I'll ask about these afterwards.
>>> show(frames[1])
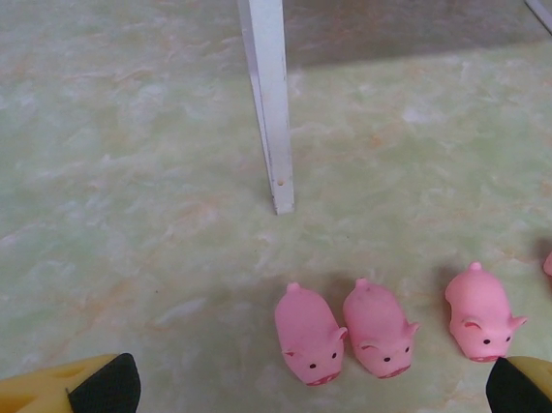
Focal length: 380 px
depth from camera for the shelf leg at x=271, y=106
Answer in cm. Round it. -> 17
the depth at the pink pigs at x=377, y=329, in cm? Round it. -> 18
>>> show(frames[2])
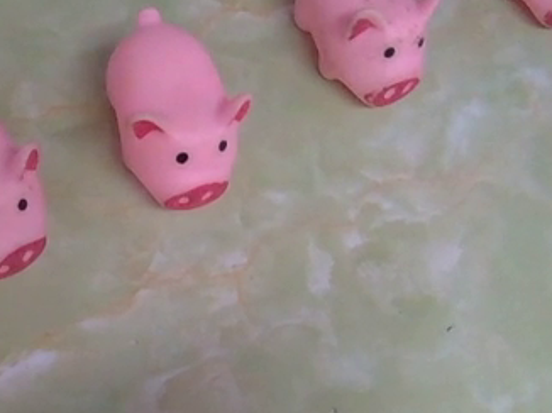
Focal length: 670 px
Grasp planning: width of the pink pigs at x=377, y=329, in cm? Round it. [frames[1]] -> 3
